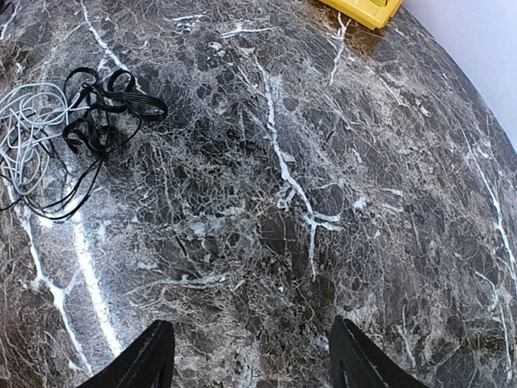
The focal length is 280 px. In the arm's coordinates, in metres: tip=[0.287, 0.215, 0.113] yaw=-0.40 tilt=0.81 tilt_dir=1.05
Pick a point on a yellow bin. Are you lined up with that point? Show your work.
Yellow bin: at (372, 14)
Going straight down, the gripper lands at: (234, 314)
Gap right in the picture ~ 0.166 m
Gap up in the picture ~ 0.333 m
Picture right, in the arm's axes = (cos(yaw), sin(yaw)) = (cos(-0.40), sin(-0.40)) = (0.921, -0.389)
Picture up, in the arm's axes = (-sin(yaw), cos(yaw)) = (0.389, 0.921)
Move = gap right * picture right + gap up * picture up = 0.166 * (0.921, -0.389) + 0.333 * (0.389, 0.921) = (0.282, 0.242) m
New position = tip + move = (0.287, 0.215) + (0.282, 0.242) = (0.569, 0.457) m
Length of the move = sqrt(0.282**2 + 0.242**2) = 0.372 m
Lined up (within 0.02 m)? 0.372 >= 0.02, so no
